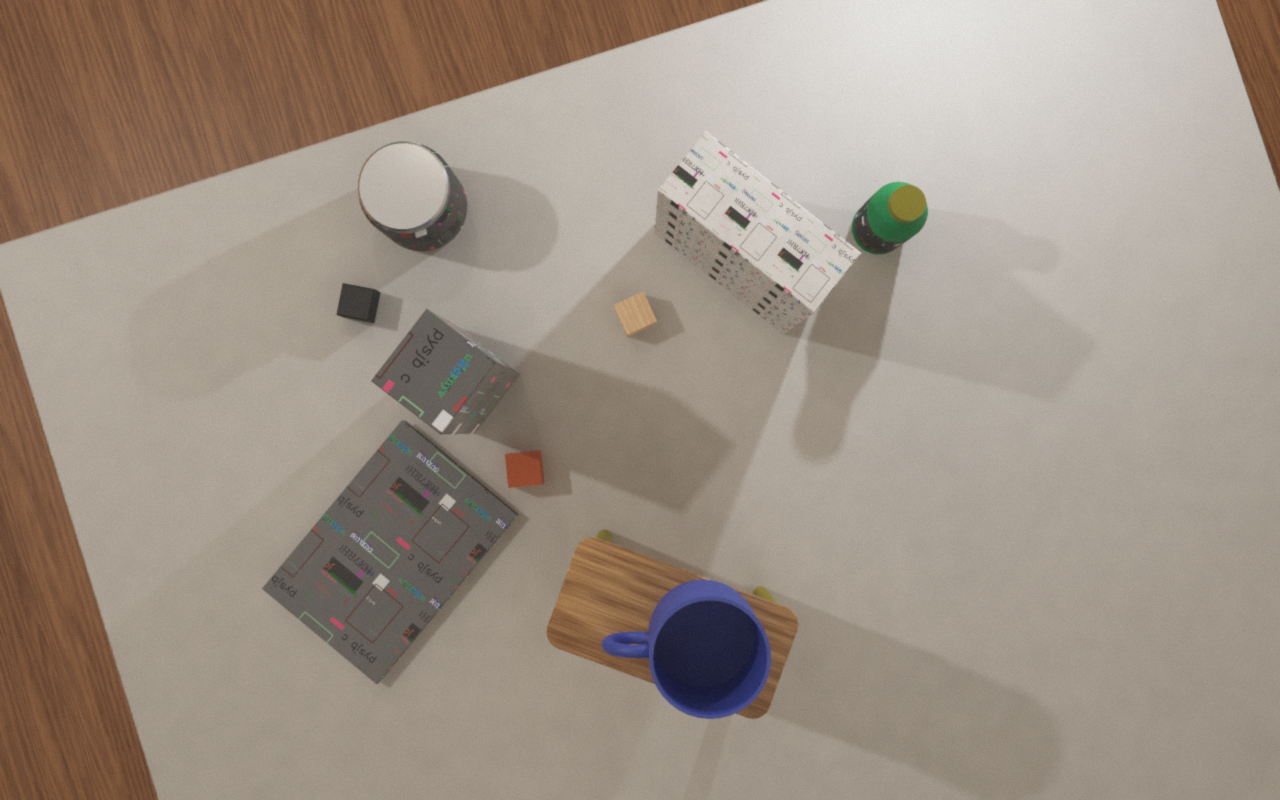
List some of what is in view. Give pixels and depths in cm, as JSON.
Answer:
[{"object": "bottle", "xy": [890, 218], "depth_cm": 114.3}, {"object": "cube", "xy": [358, 303], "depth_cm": 123.1}]

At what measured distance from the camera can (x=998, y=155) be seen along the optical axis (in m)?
1.264

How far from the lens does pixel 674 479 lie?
1257 millimetres

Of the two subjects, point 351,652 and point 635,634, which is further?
point 351,652

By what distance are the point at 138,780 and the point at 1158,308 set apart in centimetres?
155.9

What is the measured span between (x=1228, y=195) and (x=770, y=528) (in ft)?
1.753

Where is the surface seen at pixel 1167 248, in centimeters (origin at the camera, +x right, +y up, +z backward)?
(49.7, 14.3, -126.2)

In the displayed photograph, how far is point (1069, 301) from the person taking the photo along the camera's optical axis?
1.261 meters

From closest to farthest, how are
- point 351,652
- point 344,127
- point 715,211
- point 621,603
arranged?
1. point 715,211
2. point 621,603
3. point 351,652
4. point 344,127

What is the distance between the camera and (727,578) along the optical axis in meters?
1.255

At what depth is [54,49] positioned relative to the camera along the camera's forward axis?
1998mm

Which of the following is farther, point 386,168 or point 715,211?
point 386,168

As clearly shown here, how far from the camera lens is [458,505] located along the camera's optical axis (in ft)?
4.078

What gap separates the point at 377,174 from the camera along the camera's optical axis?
45.42 inches

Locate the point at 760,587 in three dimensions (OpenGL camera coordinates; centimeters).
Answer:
(11.2, -17.4, -124.6)

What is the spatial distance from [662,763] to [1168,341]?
0.618 metres

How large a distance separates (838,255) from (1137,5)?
47.4 cm

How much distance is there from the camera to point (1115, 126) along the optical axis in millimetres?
1265
